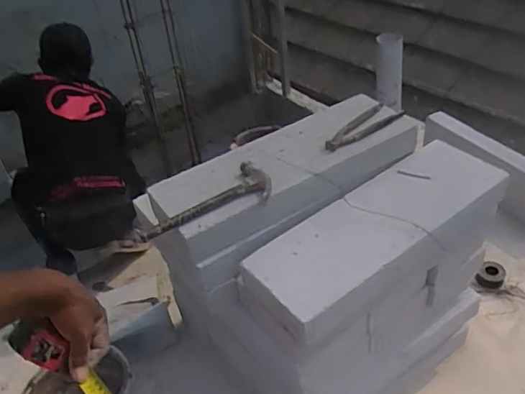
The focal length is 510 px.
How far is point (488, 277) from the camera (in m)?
1.575
